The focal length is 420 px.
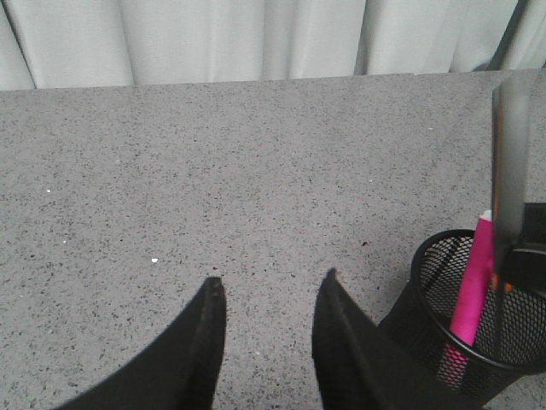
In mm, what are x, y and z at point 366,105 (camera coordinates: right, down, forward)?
(116, -103, 526)

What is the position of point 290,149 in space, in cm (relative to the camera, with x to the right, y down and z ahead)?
(1.8, -4.2, 45.0)

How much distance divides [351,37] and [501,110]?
1.294 ft

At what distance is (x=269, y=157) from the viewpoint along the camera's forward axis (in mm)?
436

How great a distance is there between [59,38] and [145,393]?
18.01 inches

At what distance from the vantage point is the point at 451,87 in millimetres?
582

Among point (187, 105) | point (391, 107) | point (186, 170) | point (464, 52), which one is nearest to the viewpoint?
point (186, 170)

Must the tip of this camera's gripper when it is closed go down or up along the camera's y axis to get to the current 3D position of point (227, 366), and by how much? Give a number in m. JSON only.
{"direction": "down", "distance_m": 0.087}

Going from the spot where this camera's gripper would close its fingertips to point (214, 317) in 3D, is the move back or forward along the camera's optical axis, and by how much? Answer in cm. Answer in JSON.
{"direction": "back", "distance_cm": 2.7}

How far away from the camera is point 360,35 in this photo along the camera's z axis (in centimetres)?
56.3

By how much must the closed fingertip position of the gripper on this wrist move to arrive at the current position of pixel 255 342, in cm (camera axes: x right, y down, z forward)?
(-1.2, 7.5, 18.1)

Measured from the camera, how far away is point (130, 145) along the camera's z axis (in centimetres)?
42.2

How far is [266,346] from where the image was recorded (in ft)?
0.971

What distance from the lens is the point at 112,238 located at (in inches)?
13.48

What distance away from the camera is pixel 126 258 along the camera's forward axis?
0.332 meters

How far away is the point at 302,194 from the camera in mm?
405

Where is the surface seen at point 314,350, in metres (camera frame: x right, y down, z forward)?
(0.011, 0.043, 0.111)

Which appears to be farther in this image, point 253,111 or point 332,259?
point 253,111

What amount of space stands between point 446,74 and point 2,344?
597 mm

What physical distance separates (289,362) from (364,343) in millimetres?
228

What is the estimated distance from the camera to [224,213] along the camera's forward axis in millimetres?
377

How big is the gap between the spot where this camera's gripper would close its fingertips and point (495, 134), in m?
0.132

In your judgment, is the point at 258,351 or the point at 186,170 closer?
the point at 258,351

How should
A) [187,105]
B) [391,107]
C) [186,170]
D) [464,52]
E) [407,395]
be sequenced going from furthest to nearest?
[464,52] > [391,107] > [187,105] > [186,170] > [407,395]

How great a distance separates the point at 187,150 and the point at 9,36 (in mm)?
208

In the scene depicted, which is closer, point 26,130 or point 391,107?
point 26,130

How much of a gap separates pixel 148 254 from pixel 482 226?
24.1 centimetres
